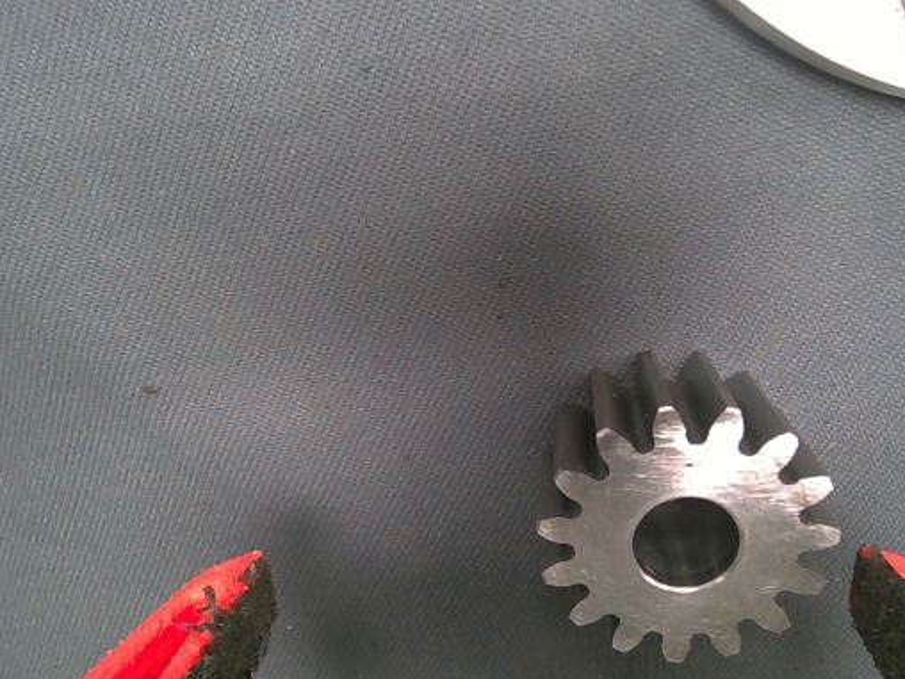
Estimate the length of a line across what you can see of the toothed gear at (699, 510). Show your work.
Actual size: about 3.8 cm
Edges: (551, 479), (837, 540)
Size in the image = sqrt((837 - 551)^2 + (540 - 479)^2) = 292 px
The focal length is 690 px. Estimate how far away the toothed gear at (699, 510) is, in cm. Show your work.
Distance = focal length * actual size / size in the image = 690 * 3.8 / 292 = 9.0 cm
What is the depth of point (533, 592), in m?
0.127
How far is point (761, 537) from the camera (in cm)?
9.0
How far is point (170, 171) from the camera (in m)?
0.106
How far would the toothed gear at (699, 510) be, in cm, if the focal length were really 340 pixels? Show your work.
Distance = focal length * actual size / size in the image = 340 * 3.8 / 292 = 4.4 cm
